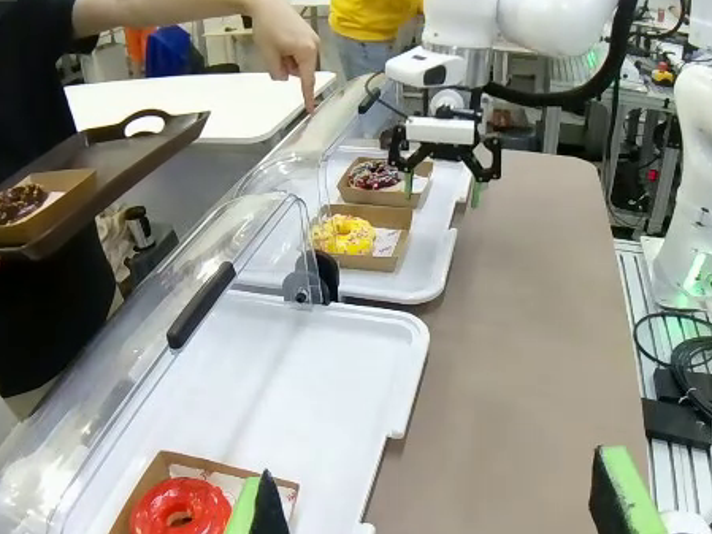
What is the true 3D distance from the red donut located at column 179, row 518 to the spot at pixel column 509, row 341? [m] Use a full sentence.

The distance of the red donut located at column 179, row 518 from the spot at pixel column 509, row 341 is about 0.41 metres.

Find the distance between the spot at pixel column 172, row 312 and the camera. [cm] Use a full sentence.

The distance between the lens and the spot at pixel column 172, row 312 is 41 centimetres.

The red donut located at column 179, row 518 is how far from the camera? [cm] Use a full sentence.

In camera coordinates, the red donut located at column 179, row 518 has a depth of 44 centimetres.

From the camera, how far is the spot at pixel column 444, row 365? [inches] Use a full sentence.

From the lens, the spot at pixel column 444, row 365 is about 25 inches away.

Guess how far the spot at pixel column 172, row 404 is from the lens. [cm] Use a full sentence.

The spot at pixel column 172, row 404 appears at a camera distance of 58 centimetres.

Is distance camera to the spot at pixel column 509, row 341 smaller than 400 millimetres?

no

